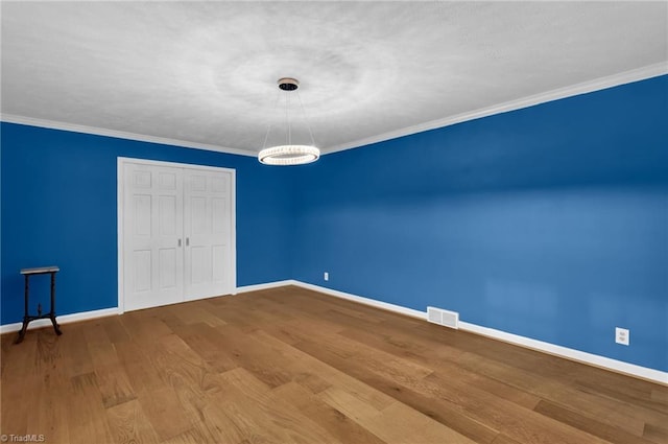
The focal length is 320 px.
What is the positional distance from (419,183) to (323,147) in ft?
6.77

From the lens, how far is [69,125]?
162 inches

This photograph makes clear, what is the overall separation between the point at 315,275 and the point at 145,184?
3177 mm

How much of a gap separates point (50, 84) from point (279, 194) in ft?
12.3

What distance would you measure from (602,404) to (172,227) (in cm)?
544

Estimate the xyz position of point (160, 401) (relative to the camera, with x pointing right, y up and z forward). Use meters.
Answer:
(-1.29, -1.33, 2.35)

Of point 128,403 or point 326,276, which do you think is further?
point 326,276

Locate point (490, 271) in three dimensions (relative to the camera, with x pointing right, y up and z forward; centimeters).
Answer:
(180, -57, 365)

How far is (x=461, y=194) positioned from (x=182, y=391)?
11.6 feet

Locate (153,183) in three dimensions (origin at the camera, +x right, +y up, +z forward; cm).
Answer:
(-276, 59, 485)

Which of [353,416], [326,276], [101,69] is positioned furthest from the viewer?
[326,276]

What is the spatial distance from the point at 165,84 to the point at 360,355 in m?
3.17

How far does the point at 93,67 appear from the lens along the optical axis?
101 inches

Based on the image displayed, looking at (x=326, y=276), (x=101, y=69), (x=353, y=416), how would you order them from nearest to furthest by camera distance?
(x=353, y=416) → (x=101, y=69) → (x=326, y=276)

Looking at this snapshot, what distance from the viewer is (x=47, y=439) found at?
194 centimetres

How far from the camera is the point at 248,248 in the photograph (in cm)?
586

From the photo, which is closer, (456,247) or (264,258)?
(456,247)

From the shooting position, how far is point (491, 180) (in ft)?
11.9

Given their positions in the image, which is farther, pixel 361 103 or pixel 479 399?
pixel 361 103

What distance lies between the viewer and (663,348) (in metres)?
2.60

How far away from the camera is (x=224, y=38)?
215cm

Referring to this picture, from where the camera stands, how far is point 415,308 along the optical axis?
4.38 m

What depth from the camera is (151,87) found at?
2967 millimetres
